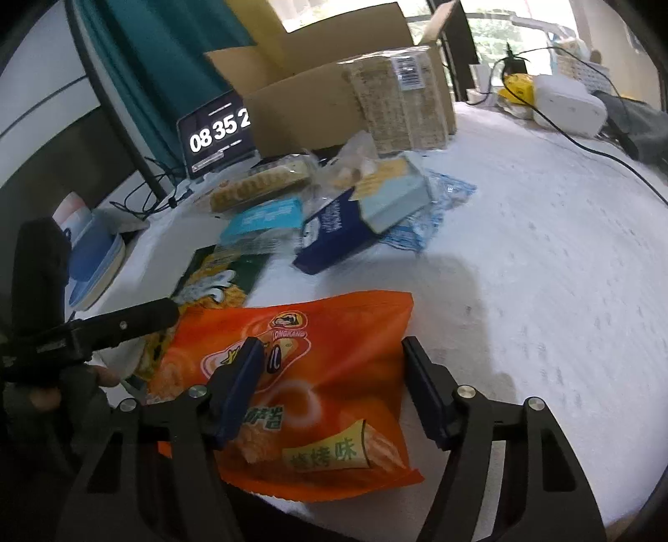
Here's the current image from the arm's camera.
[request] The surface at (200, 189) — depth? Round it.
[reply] 19 inches.
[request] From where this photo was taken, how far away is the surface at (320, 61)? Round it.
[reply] 16 inches.
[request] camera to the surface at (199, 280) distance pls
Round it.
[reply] 8 inches.
